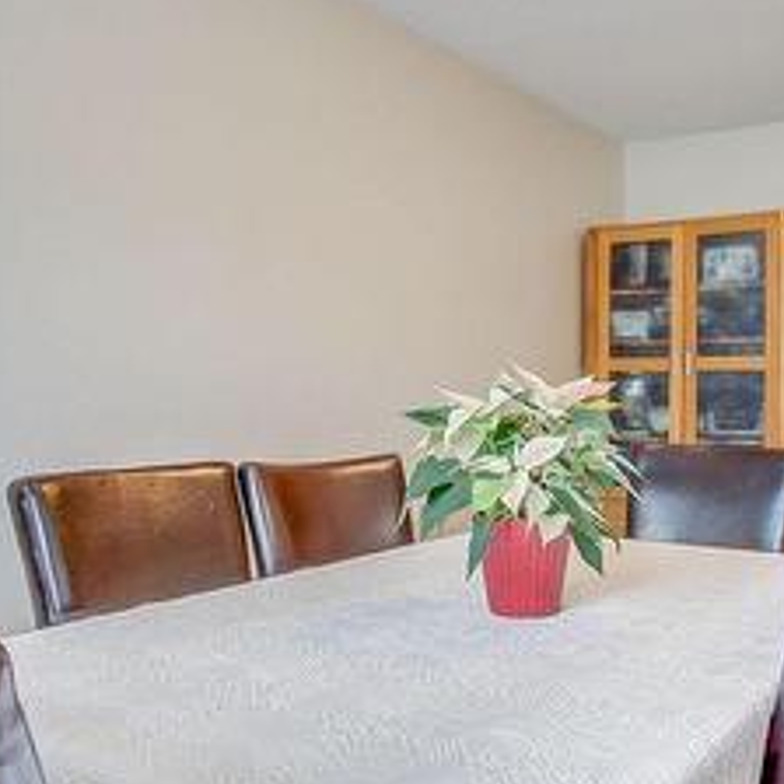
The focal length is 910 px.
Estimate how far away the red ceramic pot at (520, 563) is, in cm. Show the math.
Opposite edges: (521, 519), (521, 619)
True size ~ 15.1 cm
Apparent size = 619 - 519 = 100 px
Distance from the camera = focal length * true size / apparent size = 910 * 15.1 / 100 = 137.4 cm
